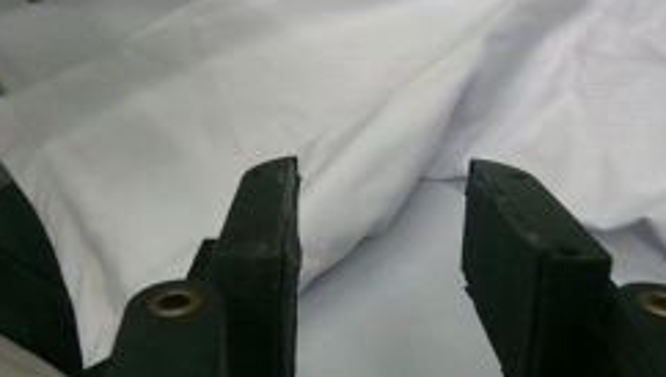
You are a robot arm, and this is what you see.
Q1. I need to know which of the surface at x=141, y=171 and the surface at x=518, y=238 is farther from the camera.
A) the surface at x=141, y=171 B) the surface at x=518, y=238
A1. A

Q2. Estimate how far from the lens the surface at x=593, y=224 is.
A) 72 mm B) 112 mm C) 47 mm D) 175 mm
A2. D

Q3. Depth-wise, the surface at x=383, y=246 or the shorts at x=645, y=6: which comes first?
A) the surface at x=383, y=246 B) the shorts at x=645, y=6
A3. A

